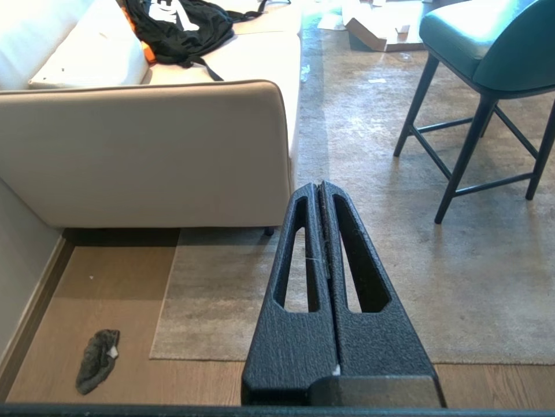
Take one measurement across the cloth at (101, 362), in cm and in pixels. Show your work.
True size ≈ 10.2 cm
Endpoints: (82, 357), (114, 366)
Apparent size = √((114 − 82)² + (366 − 357)²) = 33 px
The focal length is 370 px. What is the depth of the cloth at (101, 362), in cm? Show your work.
Distance from the camera = focal length × true size ÷ apparent size = 370 × 10.2 ÷ 33 = 114.4 cm
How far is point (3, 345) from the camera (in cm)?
109.5
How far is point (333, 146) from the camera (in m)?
1.634
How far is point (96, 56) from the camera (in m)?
1.054
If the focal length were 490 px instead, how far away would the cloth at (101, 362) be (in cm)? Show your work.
Distance from the camera = focal length × true size ÷ apparent size = 490 × 10.2 ÷ 33 = 151.5 cm
